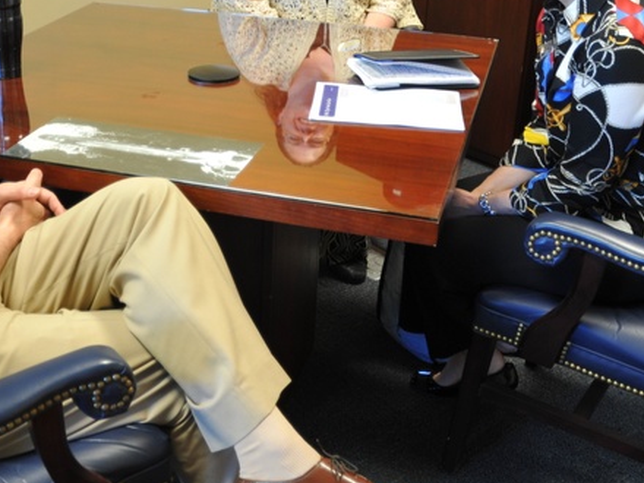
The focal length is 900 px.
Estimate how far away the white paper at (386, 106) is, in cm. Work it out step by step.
Edge pixels: (311, 102), (462, 112)
Real span ~ 29.7 cm
Apparent span = sqrt((462 - 311)**2 + (112 - 102)**2) = 151 px
Distance = focal length * real span / apparent span = 900 * 29.7 / 151 = 177.0 cm
